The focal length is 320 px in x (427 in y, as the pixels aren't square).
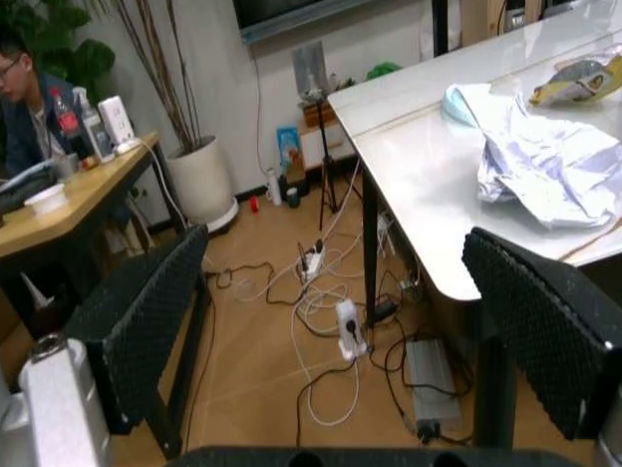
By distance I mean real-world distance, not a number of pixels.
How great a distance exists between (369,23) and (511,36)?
1724mm

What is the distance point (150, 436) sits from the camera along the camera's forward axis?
126.6cm

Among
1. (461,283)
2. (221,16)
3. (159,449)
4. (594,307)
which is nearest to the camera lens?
(594,307)

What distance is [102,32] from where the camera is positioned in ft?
7.454

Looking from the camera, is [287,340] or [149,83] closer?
[287,340]

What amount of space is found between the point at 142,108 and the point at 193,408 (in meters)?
1.903

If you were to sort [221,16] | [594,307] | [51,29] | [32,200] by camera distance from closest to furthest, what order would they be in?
[594,307] < [32,200] < [51,29] < [221,16]

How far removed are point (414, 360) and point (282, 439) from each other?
508 millimetres

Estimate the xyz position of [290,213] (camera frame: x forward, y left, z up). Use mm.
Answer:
(2393, 148, 115)

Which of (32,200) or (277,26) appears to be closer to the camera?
(32,200)

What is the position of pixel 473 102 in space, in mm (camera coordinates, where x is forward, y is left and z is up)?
(349, -178, 107)

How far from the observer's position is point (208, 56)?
239.3 centimetres

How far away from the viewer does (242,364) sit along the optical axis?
1.421 meters

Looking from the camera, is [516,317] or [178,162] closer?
[516,317]

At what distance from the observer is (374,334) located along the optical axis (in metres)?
1.347

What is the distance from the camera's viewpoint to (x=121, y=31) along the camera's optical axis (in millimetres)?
2287

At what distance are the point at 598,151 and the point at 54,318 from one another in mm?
2199

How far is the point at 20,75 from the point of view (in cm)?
147.9

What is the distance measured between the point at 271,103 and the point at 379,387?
189.8 cm

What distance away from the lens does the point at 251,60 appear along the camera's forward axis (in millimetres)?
2427

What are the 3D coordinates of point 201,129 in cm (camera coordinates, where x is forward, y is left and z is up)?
(254.9, 86.2, 62.0)

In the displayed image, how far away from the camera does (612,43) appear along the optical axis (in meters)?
0.590

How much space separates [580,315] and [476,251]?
0.038 metres
